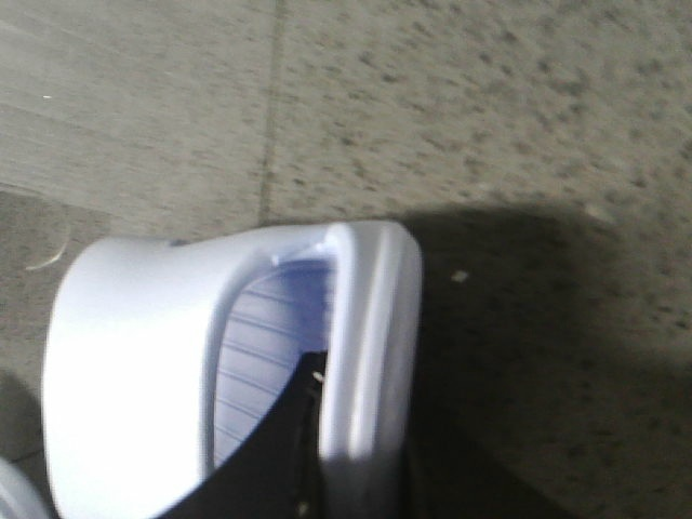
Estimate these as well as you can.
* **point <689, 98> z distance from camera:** 11.5 cm
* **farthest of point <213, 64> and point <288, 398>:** point <213, 64>
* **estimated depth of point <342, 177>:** 18.5 cm
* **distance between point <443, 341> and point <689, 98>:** 8.0 cm
